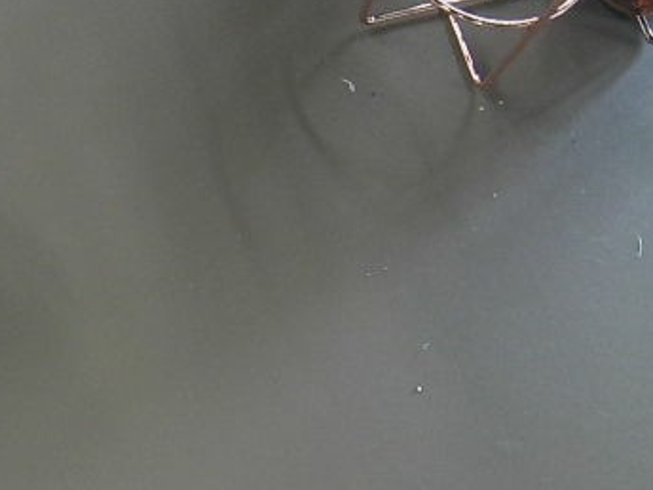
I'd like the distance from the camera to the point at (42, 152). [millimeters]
373 mm

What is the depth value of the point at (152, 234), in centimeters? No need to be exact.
37 cm

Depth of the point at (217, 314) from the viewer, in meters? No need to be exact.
0.37 m

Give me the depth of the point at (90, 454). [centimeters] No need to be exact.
34 cm

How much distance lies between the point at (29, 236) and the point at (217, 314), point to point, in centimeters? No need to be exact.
9 cm

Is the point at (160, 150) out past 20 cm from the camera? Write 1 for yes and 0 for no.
1

